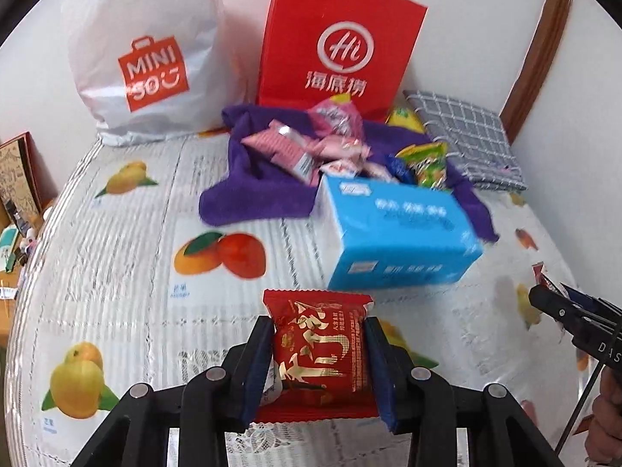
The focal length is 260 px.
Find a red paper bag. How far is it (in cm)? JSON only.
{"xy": [337, 34], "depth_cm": 27.5}
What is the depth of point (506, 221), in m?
0.389
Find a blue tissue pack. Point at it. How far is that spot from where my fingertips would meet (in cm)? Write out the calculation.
Where the fingertips would meet: at (316, 325), depth ≈ 13.1 cm
Blue tissue pack: at (380, 234), depth ≈ 19.8 cm
Forward = object depth - fingertip depth = 19.8 - 13.1 = 6.7 cm
Right of the fingertips ≈ 4.9 cm
Down from the fingertips ≈ -5.2 cm
Total distance = √(forward² + right² + down²) = √(6.7² + 4.9² + (-5.2)²) = 9.8 cm
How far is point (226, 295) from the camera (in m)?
0.200
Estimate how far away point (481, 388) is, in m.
0.188
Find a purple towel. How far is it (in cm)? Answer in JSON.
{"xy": [256, 189], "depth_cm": 23.4}
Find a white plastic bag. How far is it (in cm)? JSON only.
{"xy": [153, 65], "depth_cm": 22.1}
